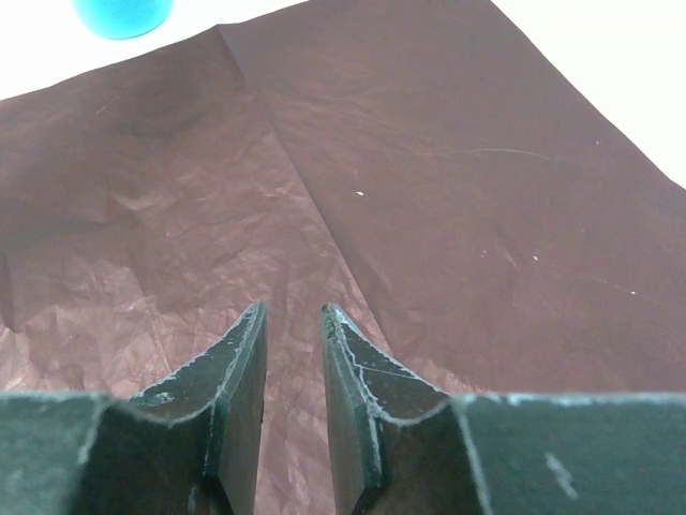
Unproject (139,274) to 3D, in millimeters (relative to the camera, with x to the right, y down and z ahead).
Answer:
(-146, 12, 321)

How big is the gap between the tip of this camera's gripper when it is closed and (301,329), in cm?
17.2

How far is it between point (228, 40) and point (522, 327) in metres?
0.353

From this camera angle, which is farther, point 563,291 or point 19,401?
point 563,291

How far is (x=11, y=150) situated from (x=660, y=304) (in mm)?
509

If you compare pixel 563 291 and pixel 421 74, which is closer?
pixel 563 291

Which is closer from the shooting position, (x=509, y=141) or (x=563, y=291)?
(x=563, y=291)

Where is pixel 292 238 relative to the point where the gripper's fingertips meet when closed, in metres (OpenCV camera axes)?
(-0.022, -0.031, 0.196)

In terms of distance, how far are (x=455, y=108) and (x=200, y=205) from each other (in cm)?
23.0

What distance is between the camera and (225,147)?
374 mm

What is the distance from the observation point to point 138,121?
0.378 metres

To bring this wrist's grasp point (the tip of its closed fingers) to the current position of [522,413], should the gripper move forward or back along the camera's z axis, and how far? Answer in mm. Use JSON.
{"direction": "back", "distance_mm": 114}

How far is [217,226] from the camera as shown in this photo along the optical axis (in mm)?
343

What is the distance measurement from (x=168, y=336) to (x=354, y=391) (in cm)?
25.8

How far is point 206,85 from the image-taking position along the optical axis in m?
0.400

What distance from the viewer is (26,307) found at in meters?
0.303

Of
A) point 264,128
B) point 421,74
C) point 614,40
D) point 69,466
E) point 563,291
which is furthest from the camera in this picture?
point 614,40

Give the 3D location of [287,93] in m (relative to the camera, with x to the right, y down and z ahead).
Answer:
(-0.049, -0.143, 0.402)

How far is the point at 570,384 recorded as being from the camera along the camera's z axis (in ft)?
1.035

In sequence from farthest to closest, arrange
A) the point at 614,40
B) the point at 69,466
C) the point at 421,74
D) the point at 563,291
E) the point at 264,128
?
the point at 614,40
the point at 421,74
the point at 264,128
the point at 563,291
the point at 69,466

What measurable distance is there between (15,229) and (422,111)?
13.44 inches

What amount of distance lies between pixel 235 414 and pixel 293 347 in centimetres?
24.2

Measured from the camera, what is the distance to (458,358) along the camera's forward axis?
0.317 metres

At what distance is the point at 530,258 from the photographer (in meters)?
0.353

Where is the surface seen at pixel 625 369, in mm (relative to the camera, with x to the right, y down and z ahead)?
(184, 74, 322)

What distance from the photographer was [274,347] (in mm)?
310

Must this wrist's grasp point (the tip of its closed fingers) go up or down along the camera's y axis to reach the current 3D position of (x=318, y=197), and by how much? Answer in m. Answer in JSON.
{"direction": "up", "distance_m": 0.064}
